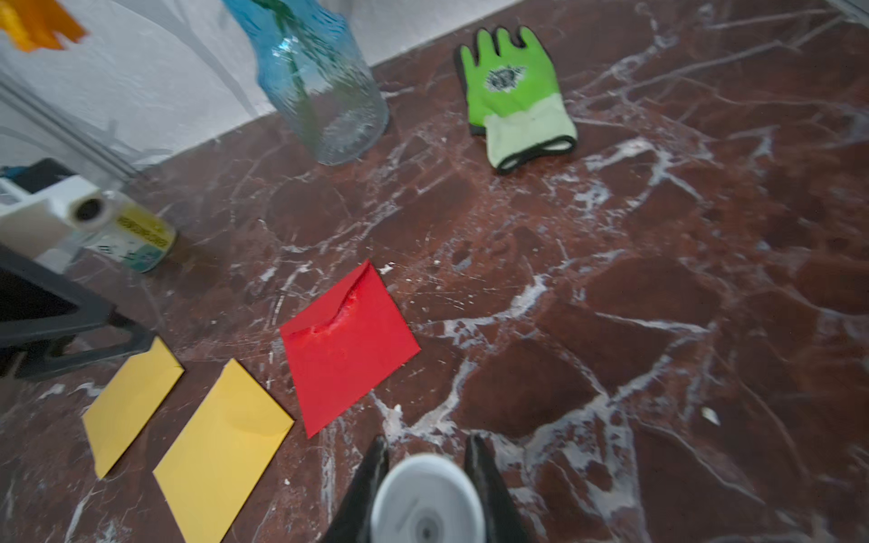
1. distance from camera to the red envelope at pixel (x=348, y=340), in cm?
About 26.7 cm from the camera.
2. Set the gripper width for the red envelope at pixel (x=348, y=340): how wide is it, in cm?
About 10.9 cm across.
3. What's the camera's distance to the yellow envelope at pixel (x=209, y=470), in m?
0.258 m or so.
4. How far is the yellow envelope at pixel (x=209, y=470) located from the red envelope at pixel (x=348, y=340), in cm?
About 15.3 cm, straight-line.
